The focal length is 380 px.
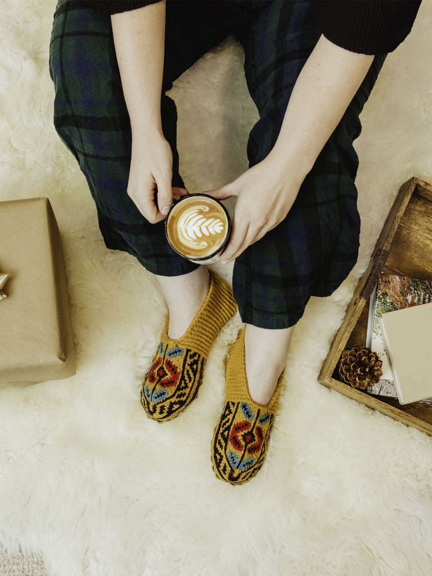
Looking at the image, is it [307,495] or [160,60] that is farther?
[307,495]

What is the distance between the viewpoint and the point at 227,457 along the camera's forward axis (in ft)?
2.55

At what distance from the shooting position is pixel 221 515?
0.80 m

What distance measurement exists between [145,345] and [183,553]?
43 centimetres

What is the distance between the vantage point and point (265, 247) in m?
0.61

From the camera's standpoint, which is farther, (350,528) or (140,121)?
(350,528)

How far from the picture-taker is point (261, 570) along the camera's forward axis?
780 millimetres

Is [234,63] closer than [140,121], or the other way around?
[140,121]

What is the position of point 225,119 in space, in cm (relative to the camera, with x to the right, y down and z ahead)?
(2, -38, 86)

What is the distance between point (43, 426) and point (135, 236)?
0.49 m

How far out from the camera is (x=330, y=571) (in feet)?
2.55

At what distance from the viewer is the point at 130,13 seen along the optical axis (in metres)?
0.49

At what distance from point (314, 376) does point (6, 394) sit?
68 centimetres

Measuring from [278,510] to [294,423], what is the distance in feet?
0.59

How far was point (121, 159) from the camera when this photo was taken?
60 centimetres

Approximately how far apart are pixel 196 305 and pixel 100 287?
230 mm

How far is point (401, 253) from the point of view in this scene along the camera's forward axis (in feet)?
2.72

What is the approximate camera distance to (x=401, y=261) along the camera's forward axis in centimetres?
83

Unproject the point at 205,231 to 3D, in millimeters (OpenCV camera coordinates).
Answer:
(-14, -75, 503)

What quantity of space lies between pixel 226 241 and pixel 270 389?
1.33ft

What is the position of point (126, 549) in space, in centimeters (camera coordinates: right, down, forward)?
(-18, 54, 78)
